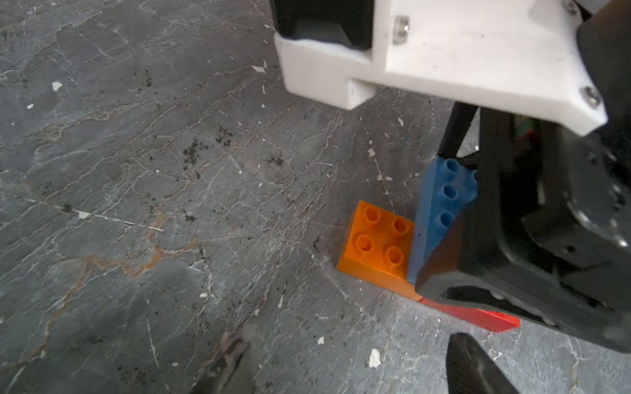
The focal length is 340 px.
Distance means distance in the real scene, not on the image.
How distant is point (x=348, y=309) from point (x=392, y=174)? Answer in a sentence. In the real scene, point (x=392, y=174) and point (x=348, y=309) are separated by 8.6 cm, point to point.
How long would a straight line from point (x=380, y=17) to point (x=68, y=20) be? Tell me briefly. Point (x=380, y=17) and point (x=68, y=20) sit about 23.4 cm from each other.
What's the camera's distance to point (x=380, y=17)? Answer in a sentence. In this image, the depth of point (x=380, y=17) is roughly 8.0 cm.
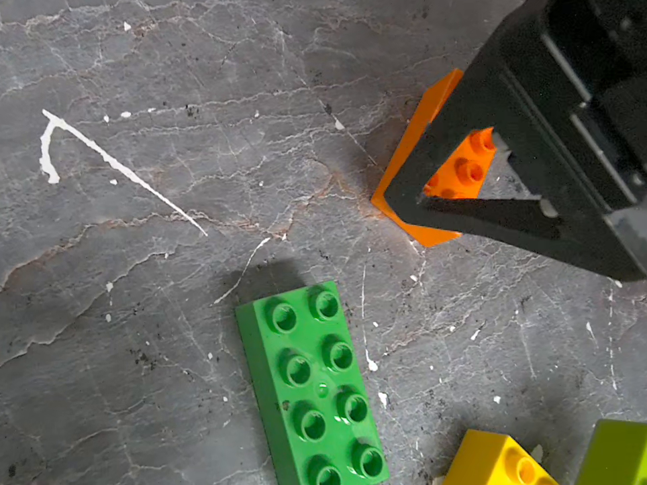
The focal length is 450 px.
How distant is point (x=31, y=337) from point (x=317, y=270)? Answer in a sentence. In the real scene, point (x=317, y=270) and point (x=31, y=337) are separated by 10.6 cm, point to point.
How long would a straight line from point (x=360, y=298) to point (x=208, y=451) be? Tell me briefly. Point (x=360, y=298) and point (x=208, y=451) sit about 8.1 cm from each other.
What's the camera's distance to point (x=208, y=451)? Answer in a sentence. In this image, the depth of point (x=208, y=451) is roughly 14.3 cm.
